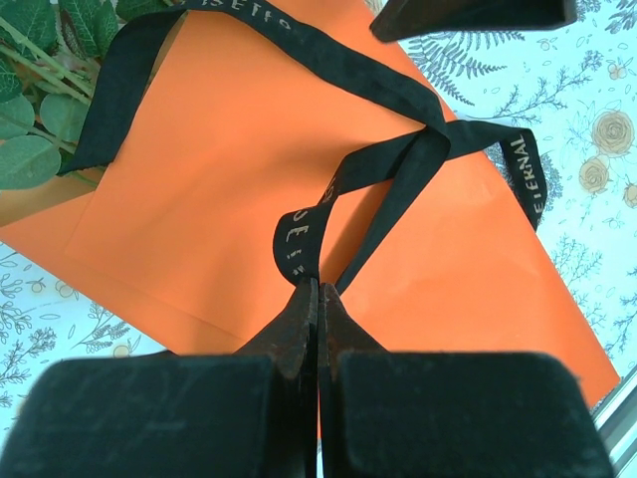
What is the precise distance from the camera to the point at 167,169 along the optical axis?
0.768ft

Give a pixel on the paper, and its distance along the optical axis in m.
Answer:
(228, 169), 0.240 m

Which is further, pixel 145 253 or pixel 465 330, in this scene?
pixel 465 330

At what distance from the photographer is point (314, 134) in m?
0.25

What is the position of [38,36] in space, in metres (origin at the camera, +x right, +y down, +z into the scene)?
(-0.161, -0.119, 0.225)

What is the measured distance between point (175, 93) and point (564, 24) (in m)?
0.20

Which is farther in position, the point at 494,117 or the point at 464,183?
the point at 494,117

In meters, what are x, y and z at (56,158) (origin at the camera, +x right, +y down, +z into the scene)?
(-0.158, -0.050, 0.236)

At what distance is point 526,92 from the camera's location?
1.047 ft

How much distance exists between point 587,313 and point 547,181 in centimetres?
11.5

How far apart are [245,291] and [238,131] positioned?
99mm

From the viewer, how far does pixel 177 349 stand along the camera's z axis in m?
0.25

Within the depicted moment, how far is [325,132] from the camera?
0.818ft

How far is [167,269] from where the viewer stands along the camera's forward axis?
0.24 m

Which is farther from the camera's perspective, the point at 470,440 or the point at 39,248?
the point at 39,248

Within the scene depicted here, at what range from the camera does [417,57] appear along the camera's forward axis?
12.26 inches

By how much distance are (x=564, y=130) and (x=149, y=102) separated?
0.32 m

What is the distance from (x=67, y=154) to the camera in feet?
0.78
